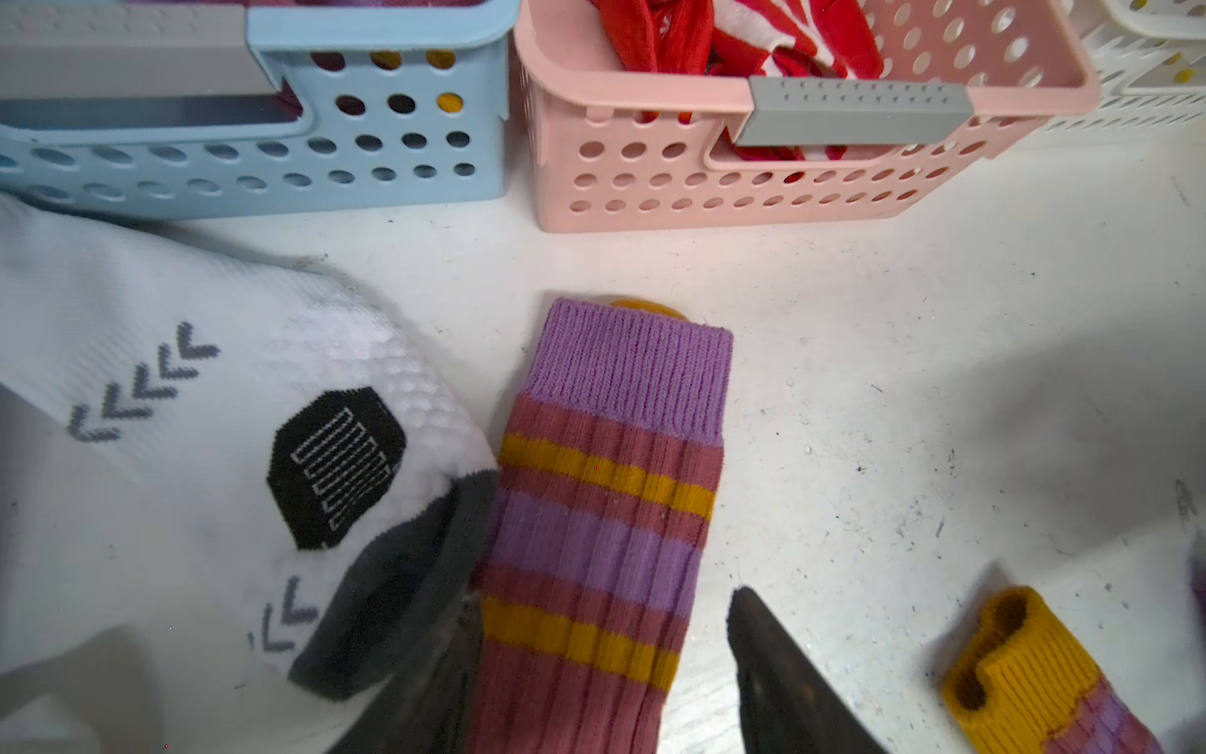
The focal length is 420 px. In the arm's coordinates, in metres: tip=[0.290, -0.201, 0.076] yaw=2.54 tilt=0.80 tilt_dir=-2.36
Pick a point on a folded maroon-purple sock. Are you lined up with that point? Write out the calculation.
Folded maroon-purple sock: pixel (607, 521)
Where the gripper would land, going straight down: (573, 578)
Error right in the image ≈ 0.013 m
Error up in the image ≈ 0.017 m
Image right, in the arm's axes = (cos(yaw), sin(yaw)) = (cos(2.54), sin(2.54)) = (-0.824, 0.566)
Image up, in the arm's axes = (-sin(yaw), cos(yaw)) = (-0.566, -0.824)
Move = error right * image right + error up * image up = 0.013 * (-0.824, 0.566) + 0.017 * (-0.566, -0.824) = (-0.020, -0.007) m
Goal = tip + move = (0.290, -0.201) + (-0.020, -0.007) = (0.270, -0.208) m
Distance to move = sqrt((-0.020)^2 + (-0.007)^2) = 0.021 m
Lined up (within 0.02 m)? 0.021 >= 0.02, so no
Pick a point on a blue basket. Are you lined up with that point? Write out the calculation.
Blue basket: pixel (391, 29)
Where the gripper would land, going straight down: (573, 578)
Error right in the image ≈ -0.055 m
Error up in the image ≈ 0.126 m
Image right, in the arm's axes = (cos(yaw), sin(yaw)) = (cos(2.54), sin(2.54)) = (-0.824, 0.566)
Image up, in the arm's axes = (-sin(yaw), cos(yaw)) = (-0.566, -0.824)
Move = error right * image right + error up * image up = -0.055 * (-0.824, 0.566) + 0.126 * (-0.566, -0.824) = (-0.026, -0.135) m
Goal = tip + move = (0.290, -0.201) + (-0.026, -0.135) = (0.264, -0.336) m
Distance to move = sqrt((-0.026)^2 + (-0.135)^2) = 0.137 m
Lined up (within 0.02 m)? 0.137 >= 0.02, so no
